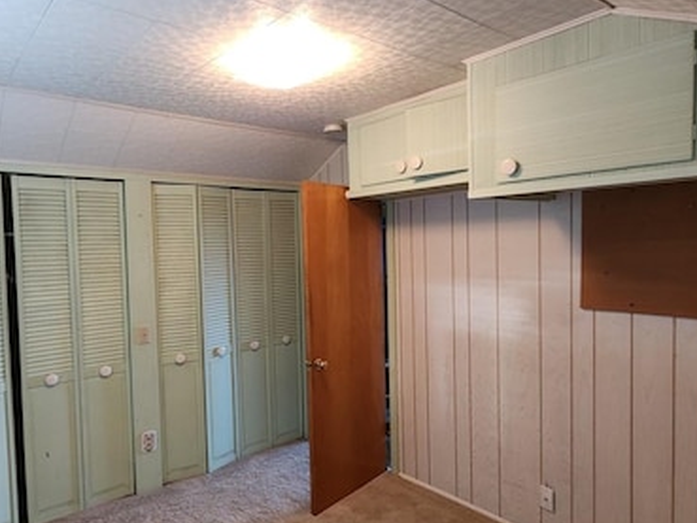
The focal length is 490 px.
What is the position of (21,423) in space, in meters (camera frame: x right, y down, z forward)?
(-1.75, 0.87, 2.40)

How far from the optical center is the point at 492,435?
8.55ft

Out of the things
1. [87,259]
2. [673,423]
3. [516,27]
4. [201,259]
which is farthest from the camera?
[201,259]

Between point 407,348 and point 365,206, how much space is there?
0.88 m

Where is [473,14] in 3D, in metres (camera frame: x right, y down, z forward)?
(0.38, -0.77, 1.59)

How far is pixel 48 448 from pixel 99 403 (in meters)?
0.34

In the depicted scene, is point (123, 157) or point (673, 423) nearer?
point (673, 423)

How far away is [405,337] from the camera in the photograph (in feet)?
9.74

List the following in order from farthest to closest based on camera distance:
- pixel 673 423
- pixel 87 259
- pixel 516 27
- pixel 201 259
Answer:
pixel 201 259
pixel 87 259
pixel 673 423
pixel 516 27

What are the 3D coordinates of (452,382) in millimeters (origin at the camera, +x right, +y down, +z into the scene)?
(551, 670, 2761)

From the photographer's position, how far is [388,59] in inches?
74.9

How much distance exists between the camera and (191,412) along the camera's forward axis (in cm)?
305

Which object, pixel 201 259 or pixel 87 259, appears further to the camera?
pixel 201 259

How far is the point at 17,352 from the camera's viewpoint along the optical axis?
239 centimetres

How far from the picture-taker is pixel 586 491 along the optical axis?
2.30 m

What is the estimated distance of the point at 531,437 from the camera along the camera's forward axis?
246 cm

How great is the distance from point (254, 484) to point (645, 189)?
257cm

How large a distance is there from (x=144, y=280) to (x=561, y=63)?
92.9 inches

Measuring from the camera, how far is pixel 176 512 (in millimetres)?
2598

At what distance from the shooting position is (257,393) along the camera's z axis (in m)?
3.44

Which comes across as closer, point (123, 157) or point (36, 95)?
point (36, 95)

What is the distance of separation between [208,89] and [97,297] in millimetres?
1386

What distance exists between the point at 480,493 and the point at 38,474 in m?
2.36
